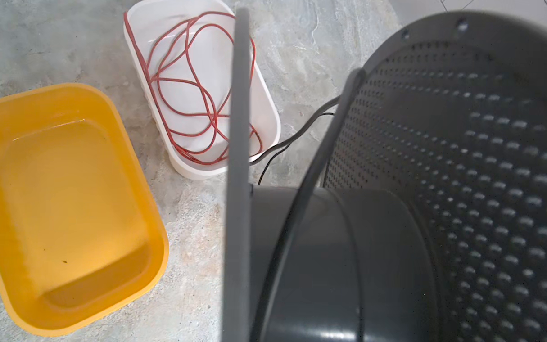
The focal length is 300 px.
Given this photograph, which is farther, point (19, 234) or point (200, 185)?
point (200, 185)

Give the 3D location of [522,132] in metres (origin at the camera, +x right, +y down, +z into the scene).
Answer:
(0.057, -0.008, 0.081)

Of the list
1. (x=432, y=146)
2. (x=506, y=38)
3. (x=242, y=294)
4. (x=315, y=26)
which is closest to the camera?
(x=242, y=294)

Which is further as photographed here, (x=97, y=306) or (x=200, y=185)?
(x=200, y=185)

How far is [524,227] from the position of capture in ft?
0.254

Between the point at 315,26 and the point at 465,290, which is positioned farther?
the point at 315,26

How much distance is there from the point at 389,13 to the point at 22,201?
75.1 cm

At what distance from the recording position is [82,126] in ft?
1.208

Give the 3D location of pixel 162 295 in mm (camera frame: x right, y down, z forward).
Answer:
(-143, 149, 361)

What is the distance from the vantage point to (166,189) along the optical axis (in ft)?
1.310

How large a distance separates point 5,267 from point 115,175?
0.151 meters

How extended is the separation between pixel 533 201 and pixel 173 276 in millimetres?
372

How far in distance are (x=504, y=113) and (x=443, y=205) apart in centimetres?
2.8

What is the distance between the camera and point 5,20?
0.370 metres

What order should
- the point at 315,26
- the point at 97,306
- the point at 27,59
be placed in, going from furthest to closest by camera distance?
1. the point at 315,26
2. the point at 27,59
3. the point at 97,306

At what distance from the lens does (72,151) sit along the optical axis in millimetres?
355

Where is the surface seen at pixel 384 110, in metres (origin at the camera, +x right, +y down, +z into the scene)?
(0.043, -0.022, 0.131)

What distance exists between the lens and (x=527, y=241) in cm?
7.7

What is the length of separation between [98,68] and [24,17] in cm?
11.7

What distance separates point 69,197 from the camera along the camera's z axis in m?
0.341

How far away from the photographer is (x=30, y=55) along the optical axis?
0.371 m

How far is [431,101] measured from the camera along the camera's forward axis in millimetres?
108

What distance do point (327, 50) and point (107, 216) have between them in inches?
18.75
